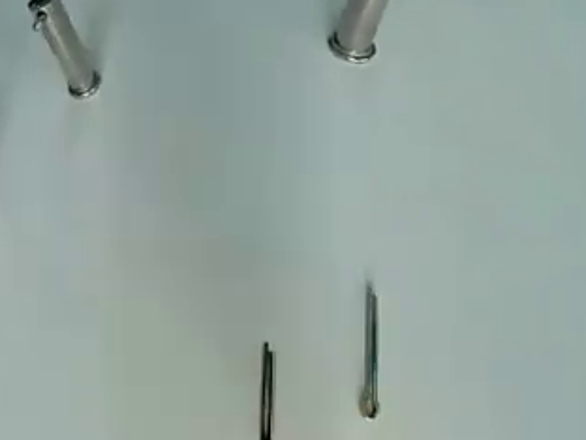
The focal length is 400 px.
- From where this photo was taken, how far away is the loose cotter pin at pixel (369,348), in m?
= 0.150
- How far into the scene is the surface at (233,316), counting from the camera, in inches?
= 5.8
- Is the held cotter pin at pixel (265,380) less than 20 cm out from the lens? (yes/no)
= yes
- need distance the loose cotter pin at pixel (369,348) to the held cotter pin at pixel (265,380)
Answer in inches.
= 1.7
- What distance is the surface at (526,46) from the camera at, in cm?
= 24.4
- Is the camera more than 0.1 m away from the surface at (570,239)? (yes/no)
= yes
